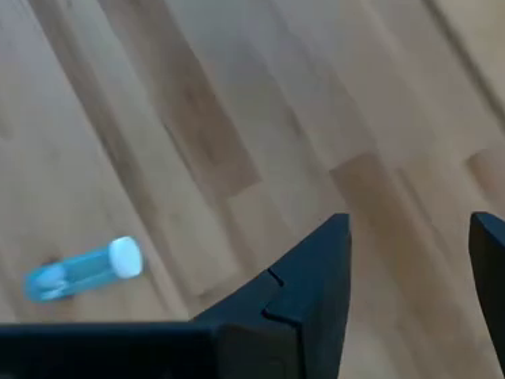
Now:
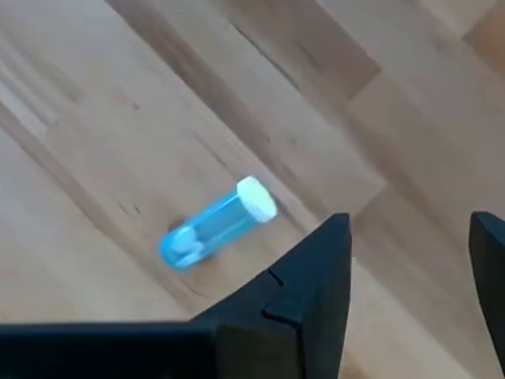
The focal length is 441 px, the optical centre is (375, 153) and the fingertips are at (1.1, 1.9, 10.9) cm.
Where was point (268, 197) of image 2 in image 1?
[138, 257]
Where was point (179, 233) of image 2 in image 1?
[49, 270]
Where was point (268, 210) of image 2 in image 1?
[133, 268]
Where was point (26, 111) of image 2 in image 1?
out of view
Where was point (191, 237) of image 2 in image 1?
[59, 276]
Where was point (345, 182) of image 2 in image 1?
[205, 259]
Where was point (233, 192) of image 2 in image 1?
[108, 247]
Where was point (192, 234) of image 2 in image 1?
[61, 274]
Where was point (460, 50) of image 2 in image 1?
[326, 180]
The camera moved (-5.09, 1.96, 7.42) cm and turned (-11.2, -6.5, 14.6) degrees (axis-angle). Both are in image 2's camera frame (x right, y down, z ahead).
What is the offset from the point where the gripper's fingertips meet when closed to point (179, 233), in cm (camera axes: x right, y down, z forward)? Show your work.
Match in image 1: (49, 270)
Lens distortion: small, but the shift is too small to rely on once the turn is undone
Depth: about 24.1 cm
Right of the camera = (x - centre x) * depth / focal length = (179 - 375) * 24.1 / 441 = -10.7 cm
Down from the camera = (y - centre y) * depth / focal length = (233 - 153) * 24.1 / 441 = 4.4 cm
Offset = (right, down, depth) - fingertips = (-10.7, 4.4, 24.1) - (1.1, 1.9, 10.9) = (-11.8, 2.5, 13.2) cm
Between the fingers? no
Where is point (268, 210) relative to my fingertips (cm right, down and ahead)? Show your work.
Match in image 1: (133, 268)
Lens distortion: too large to triangulate
Depth: about 24.8 cm
Right of the camera = (x - centre x) * depth / focal length = (268 - 375) * 24.8 / 441 = -6.0 cm
Down from the camera = (y - centre y) * depth / focal length = (210 - 153) * 24.8 / 441 = 3.2 cm
Offset = (right, down, depth) - fingertips = (-6.0, 3.2, 24.8) - (1.1, 1.9, 10.9) = (-7.1, 1.3, 13.9) cm
Between the fingers? no
